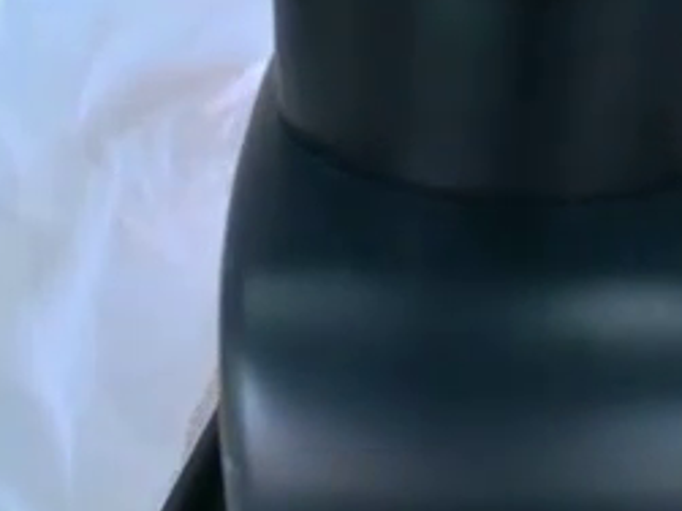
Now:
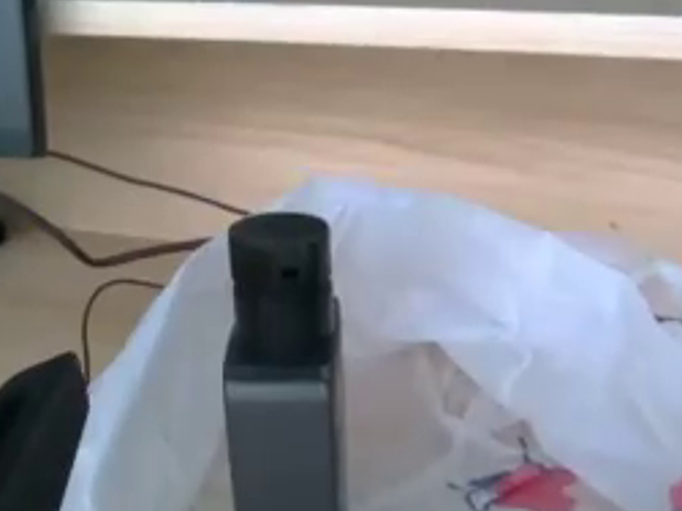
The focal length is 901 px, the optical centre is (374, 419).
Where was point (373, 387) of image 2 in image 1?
hidden
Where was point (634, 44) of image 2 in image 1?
out of view
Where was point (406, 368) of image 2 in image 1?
hidden
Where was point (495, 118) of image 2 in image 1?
out of view
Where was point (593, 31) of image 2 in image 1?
out of view
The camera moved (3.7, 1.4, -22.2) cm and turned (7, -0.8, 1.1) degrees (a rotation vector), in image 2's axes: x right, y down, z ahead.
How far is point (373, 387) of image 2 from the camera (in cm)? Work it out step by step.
In image 1: hidden, so can't triangulate
Depth ≈ 43.1 cm
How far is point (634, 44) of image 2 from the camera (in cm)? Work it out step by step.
In image 1: out of view, so can't triangulate
Depth ≈ 40.0 cm
